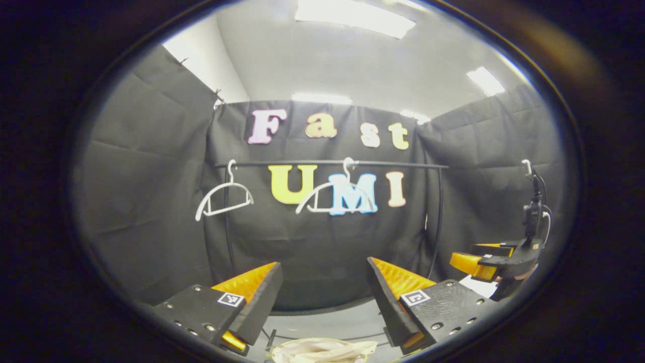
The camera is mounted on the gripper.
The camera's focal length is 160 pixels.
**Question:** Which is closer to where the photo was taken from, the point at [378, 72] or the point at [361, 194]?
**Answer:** point at [361, 194]

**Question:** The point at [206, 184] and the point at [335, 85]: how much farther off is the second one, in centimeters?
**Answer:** 114.7

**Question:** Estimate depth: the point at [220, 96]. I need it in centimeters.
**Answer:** 112.0

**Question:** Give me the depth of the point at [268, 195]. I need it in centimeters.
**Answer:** 103.2

